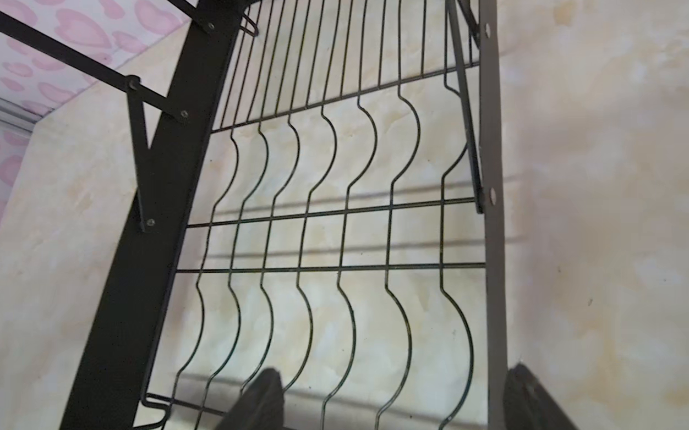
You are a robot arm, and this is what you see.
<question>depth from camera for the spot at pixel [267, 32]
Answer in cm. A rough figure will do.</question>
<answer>Roughly 41 cm.</answer>
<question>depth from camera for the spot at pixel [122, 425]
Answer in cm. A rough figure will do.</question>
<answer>Roughly 31 cm.</answer>
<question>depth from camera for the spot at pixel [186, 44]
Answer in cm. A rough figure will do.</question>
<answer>Roughly 36 cm.</answer>
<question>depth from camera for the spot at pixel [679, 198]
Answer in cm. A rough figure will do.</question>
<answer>Roughly 17 cm.</answer>
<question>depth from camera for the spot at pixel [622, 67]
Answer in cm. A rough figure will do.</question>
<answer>Roughly 20 cm.</answer>
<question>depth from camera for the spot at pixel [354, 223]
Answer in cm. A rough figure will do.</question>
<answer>Roughly 28 cm.</answer>
